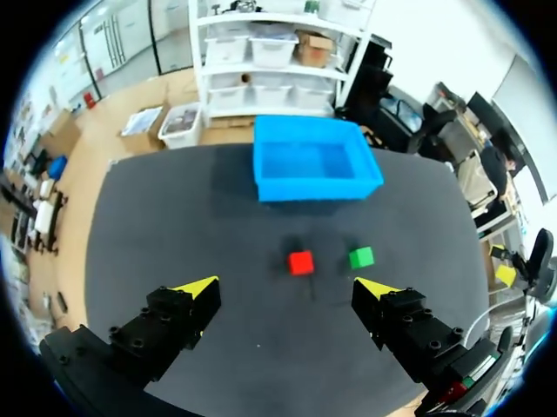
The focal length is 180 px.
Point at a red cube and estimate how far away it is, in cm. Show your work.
Pixel: (302, 263)
Edges: (288, 265), (313, 262)
Apparent size = √((313 - 288)² + (265 - 262)²) = 25 px
True size ≈ 3.6 cm
Distance = focal length · true size / apparent size = 180 · 3.6 / 25 = 25.9 cm
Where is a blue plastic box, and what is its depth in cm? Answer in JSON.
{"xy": [318, 186], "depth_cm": 29.7}
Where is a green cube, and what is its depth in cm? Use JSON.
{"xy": [361, 257], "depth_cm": 28.0}
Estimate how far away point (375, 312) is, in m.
0.06
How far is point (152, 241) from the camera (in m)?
0.26
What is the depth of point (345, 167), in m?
0.39
